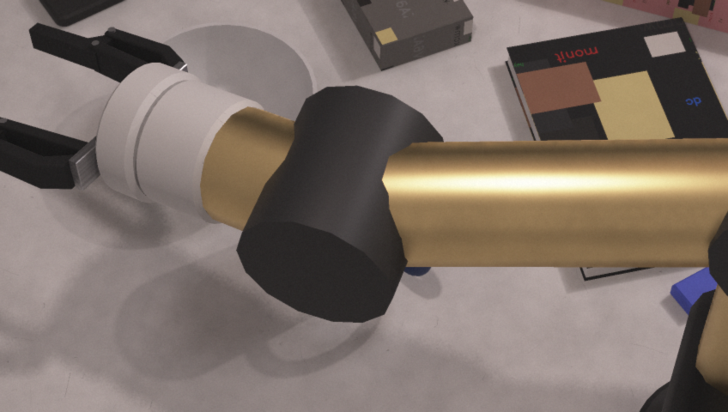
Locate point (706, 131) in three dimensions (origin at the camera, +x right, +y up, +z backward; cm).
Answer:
(24.7, 5.4, -120.8)

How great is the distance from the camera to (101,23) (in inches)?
50.75

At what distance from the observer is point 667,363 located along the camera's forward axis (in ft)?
3.659

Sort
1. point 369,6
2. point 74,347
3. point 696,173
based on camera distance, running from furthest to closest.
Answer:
point 369,6 > point 74,347 > point 696,173

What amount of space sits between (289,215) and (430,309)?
333 mm

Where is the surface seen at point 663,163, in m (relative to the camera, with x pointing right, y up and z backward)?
(0.146, 0.021, -0.818)

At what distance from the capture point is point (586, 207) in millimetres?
818

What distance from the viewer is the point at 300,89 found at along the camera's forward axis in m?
1.211

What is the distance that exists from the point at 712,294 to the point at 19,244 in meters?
0.482

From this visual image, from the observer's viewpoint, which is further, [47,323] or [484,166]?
[47,323]

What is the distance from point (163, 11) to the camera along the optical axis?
4.253 ft

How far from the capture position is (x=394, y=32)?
4.084 ft

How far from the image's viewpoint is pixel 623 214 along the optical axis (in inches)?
32.11

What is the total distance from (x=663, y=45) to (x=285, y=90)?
286 mm

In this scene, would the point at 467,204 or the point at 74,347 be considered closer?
the point at 467,204

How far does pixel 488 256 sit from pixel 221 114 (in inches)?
6.39

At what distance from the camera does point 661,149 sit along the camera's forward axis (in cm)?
82.5

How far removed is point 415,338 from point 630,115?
0.788ft

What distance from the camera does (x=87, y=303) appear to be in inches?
44.95

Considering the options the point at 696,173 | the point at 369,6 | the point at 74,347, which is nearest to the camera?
the point at 696,173

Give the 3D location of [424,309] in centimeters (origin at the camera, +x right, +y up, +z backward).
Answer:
(4.1, -7.1, -113.9)

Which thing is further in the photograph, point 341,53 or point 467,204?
point 341,53

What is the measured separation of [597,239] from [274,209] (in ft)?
0.526
